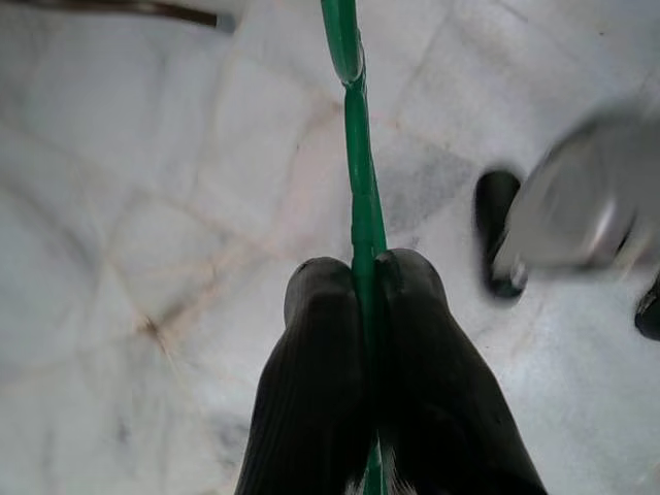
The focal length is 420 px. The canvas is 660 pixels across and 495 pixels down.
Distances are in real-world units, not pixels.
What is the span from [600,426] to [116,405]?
0.818 metres

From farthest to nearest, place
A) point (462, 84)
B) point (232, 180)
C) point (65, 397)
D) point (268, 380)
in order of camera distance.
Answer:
point (65, 397) → point (232, 180) → point (462, 84) → point (268, 380)

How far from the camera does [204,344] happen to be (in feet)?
2.382

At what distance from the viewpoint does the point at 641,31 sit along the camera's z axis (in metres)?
0.531

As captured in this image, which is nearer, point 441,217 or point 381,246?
point 381,246

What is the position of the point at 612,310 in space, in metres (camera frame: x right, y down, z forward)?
(0.391, 0.090, 0.590)

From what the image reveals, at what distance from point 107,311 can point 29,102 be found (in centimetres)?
46.6

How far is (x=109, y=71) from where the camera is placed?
77.1cm

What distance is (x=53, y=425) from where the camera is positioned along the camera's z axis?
0.819 metres

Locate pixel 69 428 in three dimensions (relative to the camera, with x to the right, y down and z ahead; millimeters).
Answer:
(-521, 354, 810)

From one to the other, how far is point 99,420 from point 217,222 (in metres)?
0.461

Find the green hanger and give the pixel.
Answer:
(356, 155)

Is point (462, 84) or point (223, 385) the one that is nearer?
point (462, 84)

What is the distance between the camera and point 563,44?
0.549 m

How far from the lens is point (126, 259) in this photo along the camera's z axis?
0.764 metres

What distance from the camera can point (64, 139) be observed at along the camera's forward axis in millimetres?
827

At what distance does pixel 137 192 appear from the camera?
2.432 ft

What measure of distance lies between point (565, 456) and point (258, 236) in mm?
577
